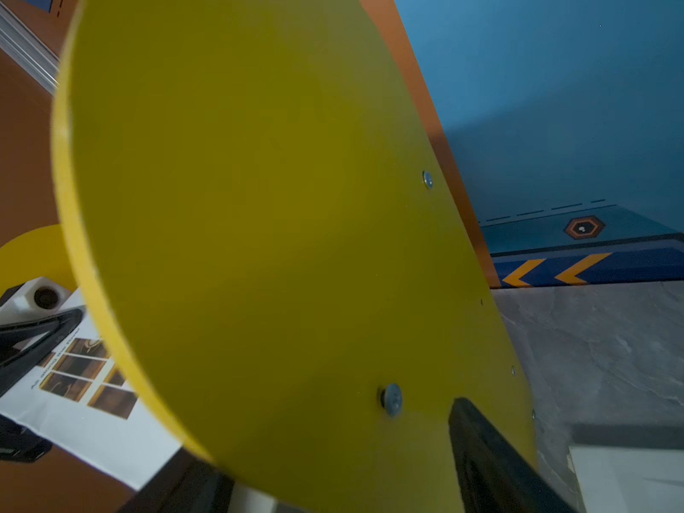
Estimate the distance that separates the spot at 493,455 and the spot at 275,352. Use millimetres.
57

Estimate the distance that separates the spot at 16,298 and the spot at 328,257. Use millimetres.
340

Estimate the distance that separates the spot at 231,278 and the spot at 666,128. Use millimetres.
462

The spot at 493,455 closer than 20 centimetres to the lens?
Yes

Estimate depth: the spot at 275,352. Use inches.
2.8

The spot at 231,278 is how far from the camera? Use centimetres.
6.5

